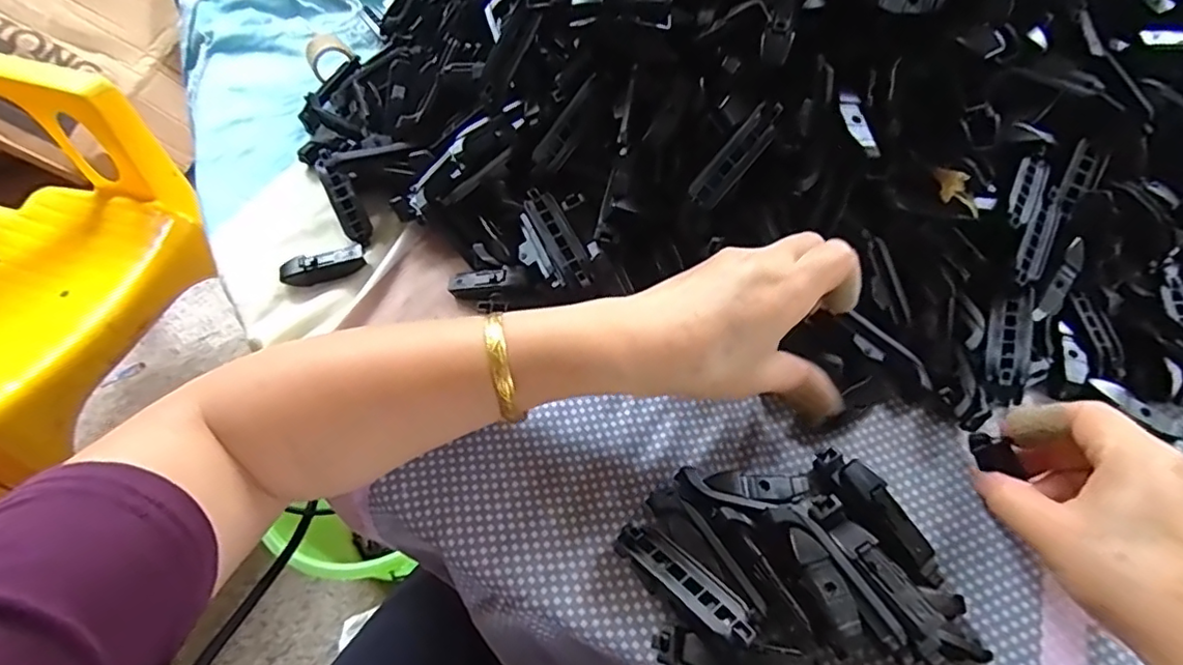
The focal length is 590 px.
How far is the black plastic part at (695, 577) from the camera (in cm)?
25.4
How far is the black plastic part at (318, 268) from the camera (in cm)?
37.1
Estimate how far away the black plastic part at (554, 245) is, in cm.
34.2
